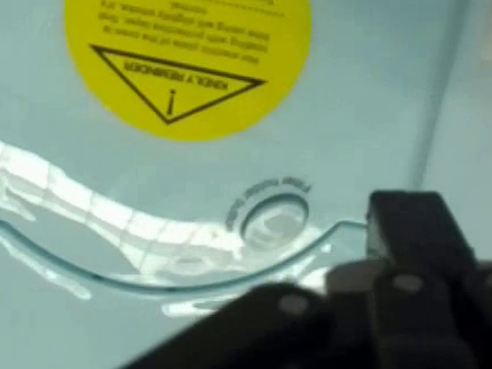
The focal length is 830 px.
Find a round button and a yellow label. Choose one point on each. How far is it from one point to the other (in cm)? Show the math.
Round button: at (273, 225), depth ≈ 23.1 cm
Yellow label: at (187, 7), depth ≈ 21.4 cm
Offset in the image plane ≈ 6.2 cm
Depth offset = 23.1 − 21.4 = 1.7 cm
Distance = √(offset in the image plane² + depth offset²) = √(6.2² + 1.7²) = 6.4 cm
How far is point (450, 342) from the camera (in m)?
0.105
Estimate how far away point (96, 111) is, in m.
0.226
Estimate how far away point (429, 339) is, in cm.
10.7
